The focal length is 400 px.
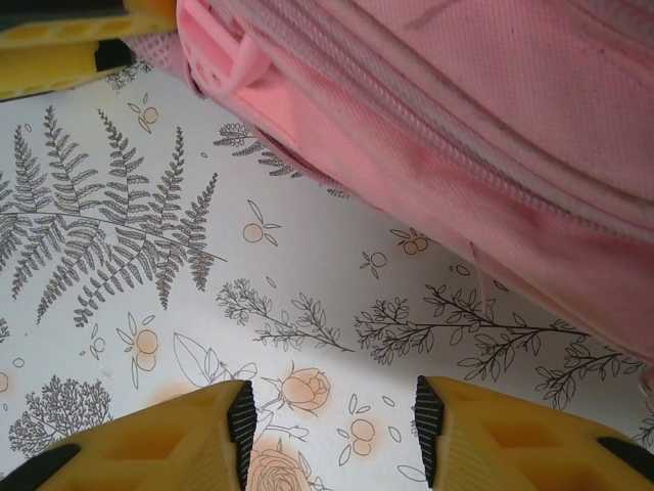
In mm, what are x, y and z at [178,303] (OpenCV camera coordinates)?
(-64, 25, 169)

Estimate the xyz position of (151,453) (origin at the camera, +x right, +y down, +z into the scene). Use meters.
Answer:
(-0.033, 0.038, 0.072)

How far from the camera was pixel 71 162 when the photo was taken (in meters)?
0.185

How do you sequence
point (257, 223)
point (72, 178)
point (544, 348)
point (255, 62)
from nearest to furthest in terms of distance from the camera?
1. point (255, 62)
2. point (544, 348)
3. point (257, 223)
4. point (72, 178)

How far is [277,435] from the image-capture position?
0.512ft

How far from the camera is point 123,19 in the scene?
115 mm

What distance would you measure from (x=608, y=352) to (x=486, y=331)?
3.9 cm

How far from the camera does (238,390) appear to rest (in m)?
0.084

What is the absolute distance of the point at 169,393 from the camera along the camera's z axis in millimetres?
167

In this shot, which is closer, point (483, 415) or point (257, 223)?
point (483, 415)

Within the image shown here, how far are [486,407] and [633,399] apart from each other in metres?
0.093

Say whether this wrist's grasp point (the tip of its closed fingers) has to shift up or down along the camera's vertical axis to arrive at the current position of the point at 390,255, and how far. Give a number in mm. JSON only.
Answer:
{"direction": "up", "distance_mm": 32}

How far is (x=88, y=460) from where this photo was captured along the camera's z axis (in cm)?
6.0

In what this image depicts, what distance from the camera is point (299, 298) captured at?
15.8 cm

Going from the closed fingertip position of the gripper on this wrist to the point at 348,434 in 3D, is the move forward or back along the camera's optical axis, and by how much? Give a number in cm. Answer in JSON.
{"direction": "forward", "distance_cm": 5.7}

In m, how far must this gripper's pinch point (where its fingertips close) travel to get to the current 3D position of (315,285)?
0.067

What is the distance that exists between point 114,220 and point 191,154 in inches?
1.83

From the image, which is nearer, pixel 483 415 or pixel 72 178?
pixel 483 415

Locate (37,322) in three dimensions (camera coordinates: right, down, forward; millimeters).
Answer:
(-136, 36, 184)

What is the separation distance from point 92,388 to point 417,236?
155 millimetres

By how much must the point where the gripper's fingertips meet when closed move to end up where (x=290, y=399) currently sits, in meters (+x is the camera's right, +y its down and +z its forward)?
(-0.017, 0.025, 0.063)

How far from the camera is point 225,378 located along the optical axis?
0.162 m

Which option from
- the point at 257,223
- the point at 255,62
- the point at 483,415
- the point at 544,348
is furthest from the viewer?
the point at 257,223

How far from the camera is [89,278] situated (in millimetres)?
179

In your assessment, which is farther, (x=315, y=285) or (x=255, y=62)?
(x=315, y=285)

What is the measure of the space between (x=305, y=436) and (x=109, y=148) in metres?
0.151
